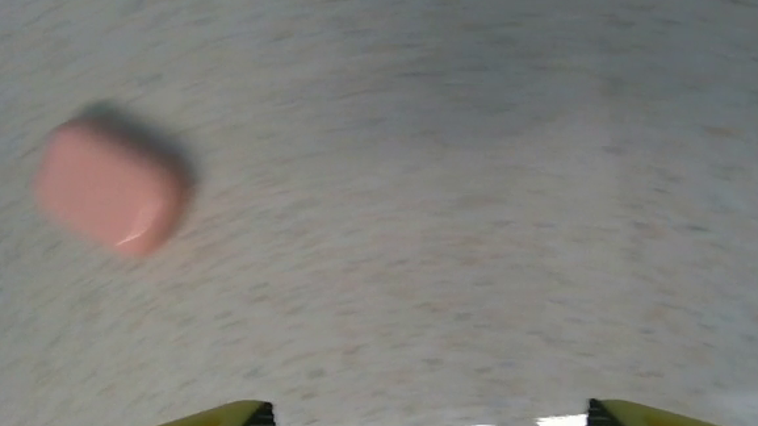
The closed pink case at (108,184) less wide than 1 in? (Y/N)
N
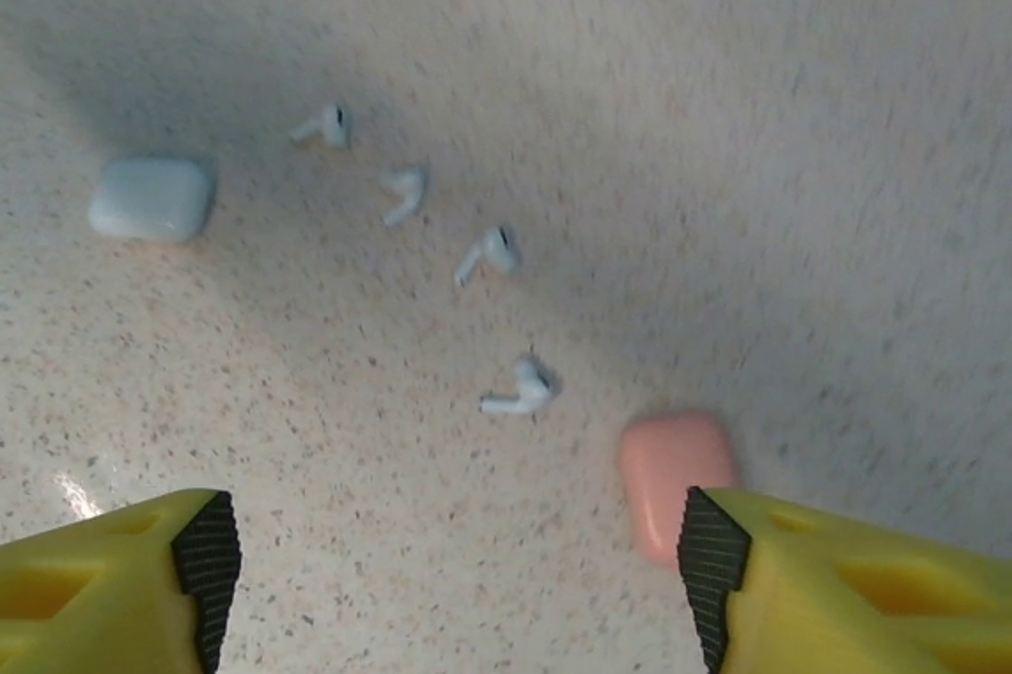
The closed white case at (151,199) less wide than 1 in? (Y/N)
N
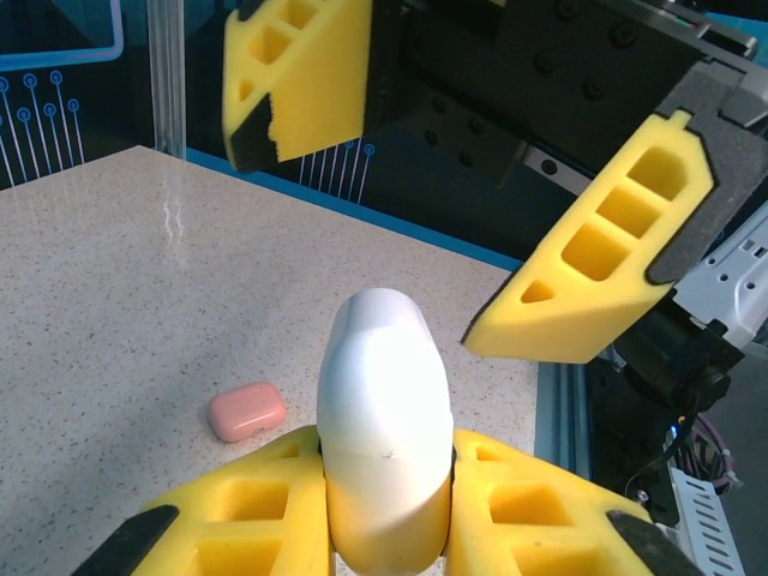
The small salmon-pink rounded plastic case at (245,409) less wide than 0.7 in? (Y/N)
N
